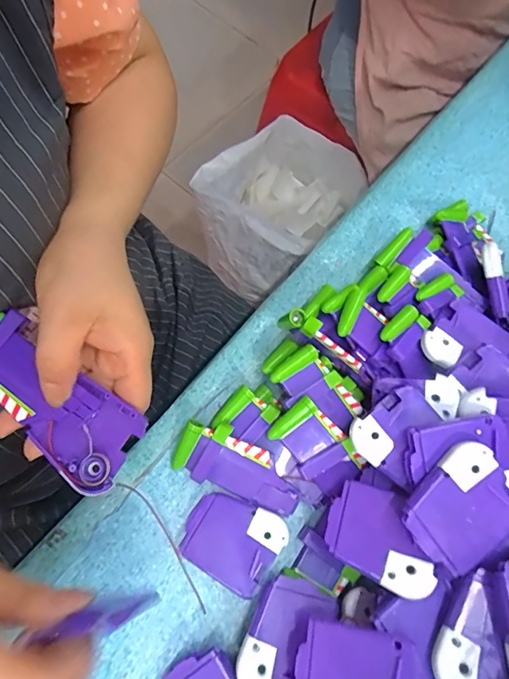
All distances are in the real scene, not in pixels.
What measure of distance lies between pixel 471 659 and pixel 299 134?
0.853 metres

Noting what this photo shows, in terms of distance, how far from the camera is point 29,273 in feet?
0.848

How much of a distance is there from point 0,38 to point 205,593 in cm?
33.3

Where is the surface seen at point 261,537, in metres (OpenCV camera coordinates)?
(0.005, 0.130, 0.289)

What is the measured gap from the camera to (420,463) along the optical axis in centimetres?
25.3

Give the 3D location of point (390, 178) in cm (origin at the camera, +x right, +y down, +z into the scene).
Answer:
(12.8, -15.0, 41.2)

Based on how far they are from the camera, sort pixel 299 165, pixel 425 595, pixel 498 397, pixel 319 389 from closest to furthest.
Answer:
pixel 425 595
pixel 498 397
pixel 319 389
pixel 299 165

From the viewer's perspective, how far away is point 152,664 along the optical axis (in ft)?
0.894

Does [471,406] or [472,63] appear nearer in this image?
[471,406]

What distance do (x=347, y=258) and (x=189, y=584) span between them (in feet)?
0.908

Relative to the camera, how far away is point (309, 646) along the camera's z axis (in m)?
0.238

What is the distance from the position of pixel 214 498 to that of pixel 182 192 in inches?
44.79

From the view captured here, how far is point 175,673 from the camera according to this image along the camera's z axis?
262 mm

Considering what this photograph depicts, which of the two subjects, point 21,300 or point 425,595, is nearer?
point 425,595

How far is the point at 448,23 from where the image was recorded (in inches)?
23.60

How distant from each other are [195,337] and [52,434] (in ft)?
0.796

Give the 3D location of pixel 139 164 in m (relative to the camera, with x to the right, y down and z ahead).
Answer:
(-0.083, -0.127, 0.318)

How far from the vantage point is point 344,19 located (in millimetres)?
710

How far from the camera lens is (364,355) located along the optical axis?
307 mm

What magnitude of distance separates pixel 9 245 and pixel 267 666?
27.9 centimetres

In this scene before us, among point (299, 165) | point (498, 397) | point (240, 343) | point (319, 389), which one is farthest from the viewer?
point (299, 165)

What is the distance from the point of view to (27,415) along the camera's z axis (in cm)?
25.6
